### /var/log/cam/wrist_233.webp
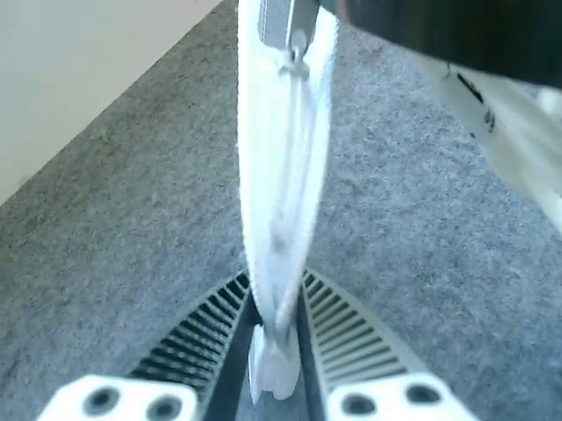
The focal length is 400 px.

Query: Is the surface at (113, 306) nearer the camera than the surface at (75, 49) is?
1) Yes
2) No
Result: 1
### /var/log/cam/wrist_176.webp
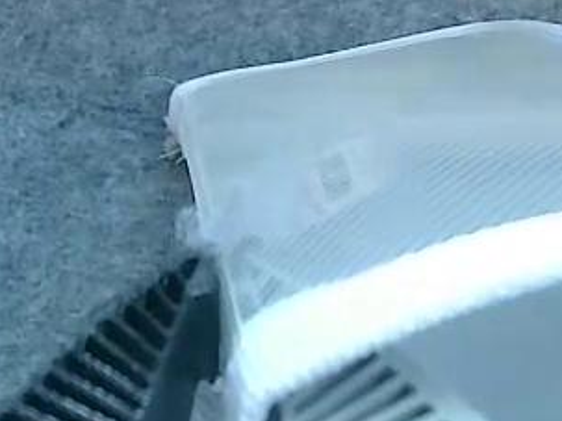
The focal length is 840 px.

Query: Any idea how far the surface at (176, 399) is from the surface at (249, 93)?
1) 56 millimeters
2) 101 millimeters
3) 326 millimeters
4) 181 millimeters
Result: 4
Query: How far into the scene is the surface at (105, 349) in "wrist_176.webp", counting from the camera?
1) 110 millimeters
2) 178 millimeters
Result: 1
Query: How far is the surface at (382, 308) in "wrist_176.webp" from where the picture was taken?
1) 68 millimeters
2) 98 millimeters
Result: 2
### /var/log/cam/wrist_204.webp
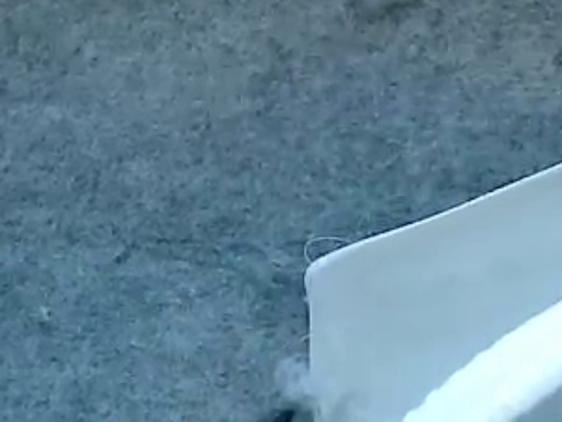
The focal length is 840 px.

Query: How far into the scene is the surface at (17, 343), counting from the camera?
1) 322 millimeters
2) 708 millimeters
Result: 1
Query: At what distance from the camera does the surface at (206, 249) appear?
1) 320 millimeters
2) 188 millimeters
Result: 1
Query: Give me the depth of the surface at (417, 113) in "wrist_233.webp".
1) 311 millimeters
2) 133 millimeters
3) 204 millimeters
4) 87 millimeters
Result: 1
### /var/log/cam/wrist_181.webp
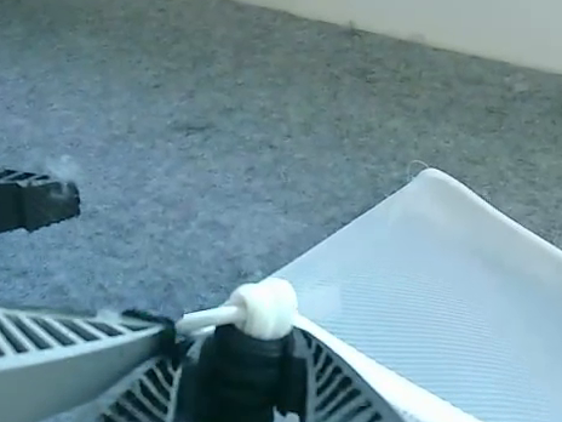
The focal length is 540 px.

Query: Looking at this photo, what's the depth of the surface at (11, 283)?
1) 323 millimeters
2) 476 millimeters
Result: 1
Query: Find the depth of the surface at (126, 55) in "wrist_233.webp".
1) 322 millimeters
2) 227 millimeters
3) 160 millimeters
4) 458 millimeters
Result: 4
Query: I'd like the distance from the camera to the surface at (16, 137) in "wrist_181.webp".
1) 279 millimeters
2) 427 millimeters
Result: 2
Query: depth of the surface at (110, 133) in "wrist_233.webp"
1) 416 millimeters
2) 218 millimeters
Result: 1
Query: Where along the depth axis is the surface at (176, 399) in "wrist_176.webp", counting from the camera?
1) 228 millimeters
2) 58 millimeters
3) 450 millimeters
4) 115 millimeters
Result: 4
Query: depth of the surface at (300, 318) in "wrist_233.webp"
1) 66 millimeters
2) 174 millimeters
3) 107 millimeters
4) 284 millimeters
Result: 3
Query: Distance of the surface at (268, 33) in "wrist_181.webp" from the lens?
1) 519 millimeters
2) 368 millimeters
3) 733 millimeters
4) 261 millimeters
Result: 1
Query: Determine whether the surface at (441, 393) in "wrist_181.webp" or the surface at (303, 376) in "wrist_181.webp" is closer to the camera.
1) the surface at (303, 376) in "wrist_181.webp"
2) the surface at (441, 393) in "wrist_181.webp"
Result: 1
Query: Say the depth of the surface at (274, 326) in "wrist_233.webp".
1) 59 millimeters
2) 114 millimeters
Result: 2
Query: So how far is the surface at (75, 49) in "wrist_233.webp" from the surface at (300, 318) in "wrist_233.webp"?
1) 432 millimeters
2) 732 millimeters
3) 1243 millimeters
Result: 1
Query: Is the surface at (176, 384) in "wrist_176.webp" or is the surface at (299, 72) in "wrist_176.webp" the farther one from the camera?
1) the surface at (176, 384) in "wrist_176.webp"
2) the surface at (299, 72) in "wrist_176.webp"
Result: 2
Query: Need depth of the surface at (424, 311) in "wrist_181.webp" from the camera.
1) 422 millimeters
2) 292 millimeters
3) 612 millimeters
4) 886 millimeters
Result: 2
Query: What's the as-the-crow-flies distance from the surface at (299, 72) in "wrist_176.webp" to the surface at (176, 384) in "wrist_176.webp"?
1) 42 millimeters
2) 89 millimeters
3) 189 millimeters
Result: 3
